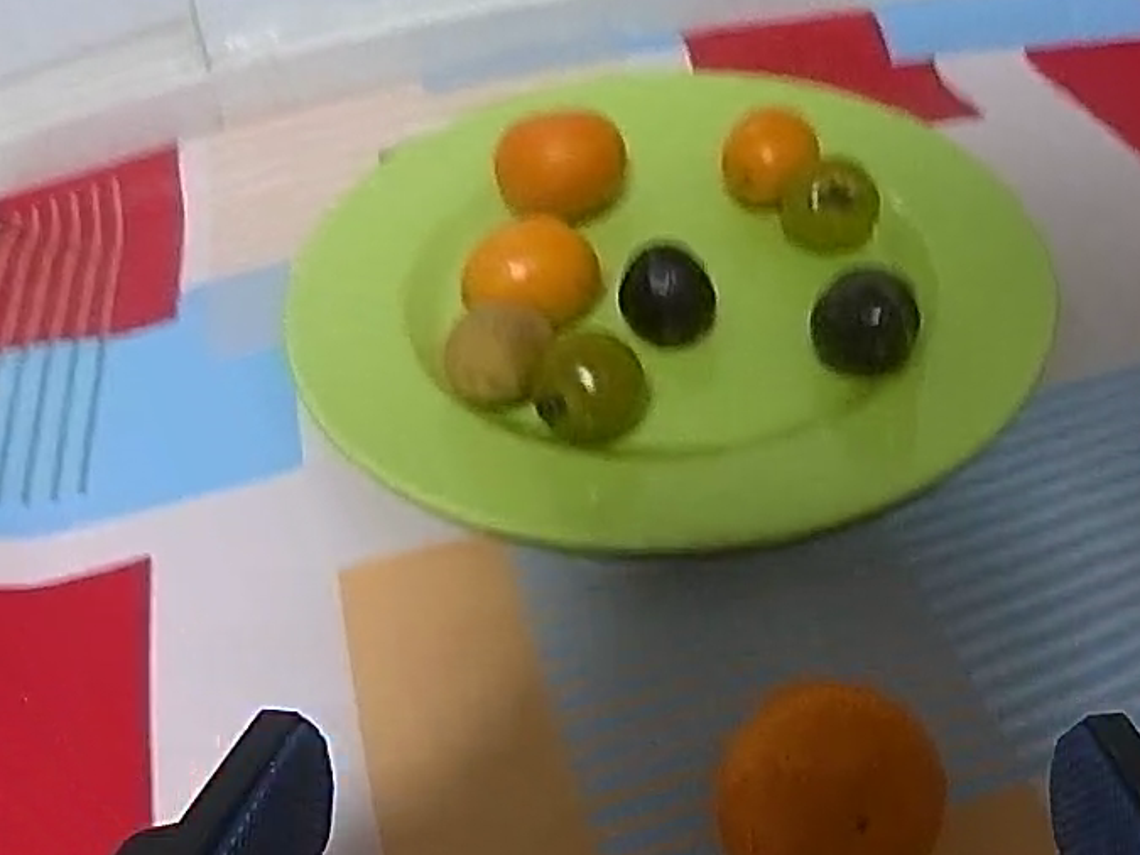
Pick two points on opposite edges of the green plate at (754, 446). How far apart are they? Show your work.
True size: about 21.2 cm
Opposite edges: (286, 311), (1054, 311)
Size in the image = 1054 - 286 = 768 px
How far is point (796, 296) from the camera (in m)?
0.29
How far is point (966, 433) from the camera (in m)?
0.24
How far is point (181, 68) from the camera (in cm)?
35.1
